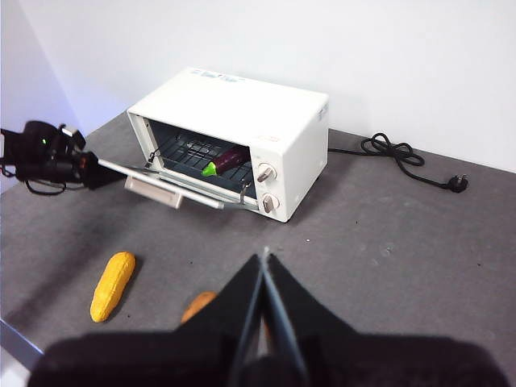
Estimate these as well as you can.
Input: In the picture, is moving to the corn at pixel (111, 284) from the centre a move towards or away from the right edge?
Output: away from
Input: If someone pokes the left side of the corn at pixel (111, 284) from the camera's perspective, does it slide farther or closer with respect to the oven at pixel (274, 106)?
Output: closer
